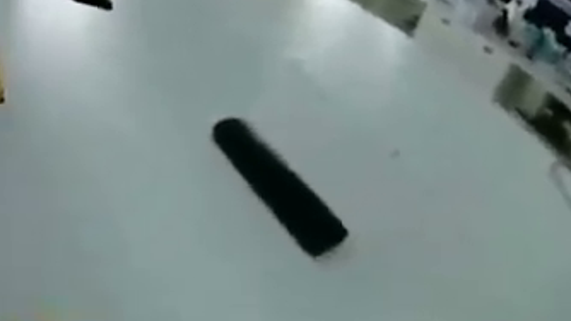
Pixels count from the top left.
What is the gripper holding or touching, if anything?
The gripper can't be made out clearly, and nothing is visibly being held.
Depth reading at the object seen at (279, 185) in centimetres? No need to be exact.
29 cm from the camera.
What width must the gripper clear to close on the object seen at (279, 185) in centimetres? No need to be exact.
Approximately 4 cm.
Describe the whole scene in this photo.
A blurry view looks down at a smooth, pale surface with a long, dark, bar-shaped object lying diagonally near the middle. Bits of other dark and yellowish things show at the left and top edges. A cluttered, unclear background fills the upper right corner.
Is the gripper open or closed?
Can't tell from this view.
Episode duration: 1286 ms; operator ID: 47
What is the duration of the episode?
The episode duration is 1286 ms.
